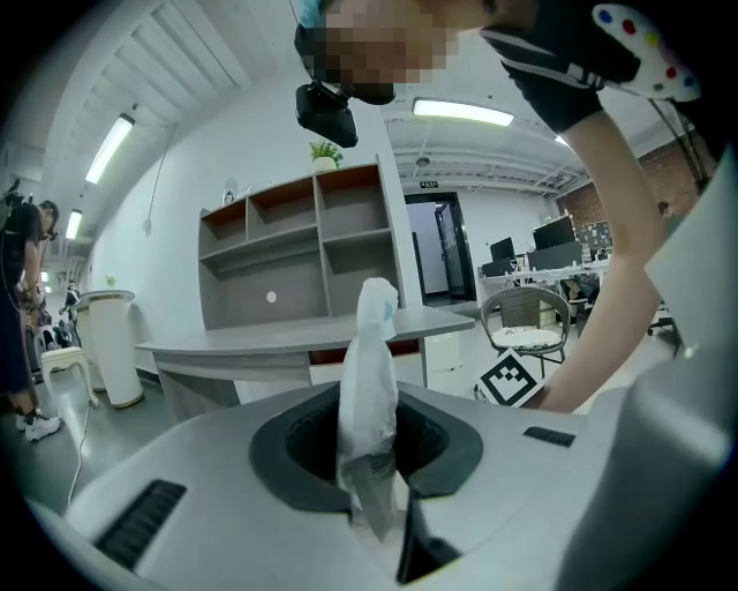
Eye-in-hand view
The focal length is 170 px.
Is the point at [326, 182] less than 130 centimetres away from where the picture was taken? yes
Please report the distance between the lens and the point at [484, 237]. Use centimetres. 327.9 centimetres or so.
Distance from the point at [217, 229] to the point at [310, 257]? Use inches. It comes to 23.8 inches.
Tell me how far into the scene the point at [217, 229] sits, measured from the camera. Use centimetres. It's about 75.1 centimetres away.
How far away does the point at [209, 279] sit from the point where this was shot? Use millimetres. Looks like 704 millimetres.
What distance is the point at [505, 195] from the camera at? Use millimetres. 3215 millimetres from the camera.
